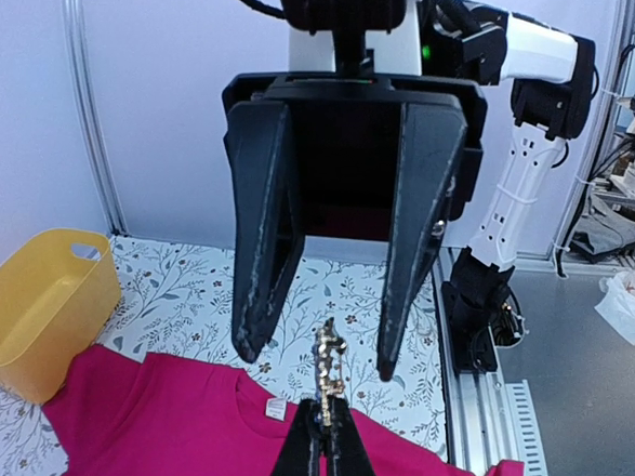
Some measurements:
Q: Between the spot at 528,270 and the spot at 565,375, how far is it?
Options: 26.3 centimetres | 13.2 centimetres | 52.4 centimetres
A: 26.3 centimetres
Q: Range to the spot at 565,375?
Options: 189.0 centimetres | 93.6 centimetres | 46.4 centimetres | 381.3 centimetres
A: 46.4 centimetres
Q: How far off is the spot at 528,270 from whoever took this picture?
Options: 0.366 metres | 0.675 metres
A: 0.675 metres
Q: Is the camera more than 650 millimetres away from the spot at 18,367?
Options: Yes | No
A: No
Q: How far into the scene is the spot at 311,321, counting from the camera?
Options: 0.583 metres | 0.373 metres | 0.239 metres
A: 0.583 metres
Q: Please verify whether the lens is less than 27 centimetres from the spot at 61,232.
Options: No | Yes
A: No
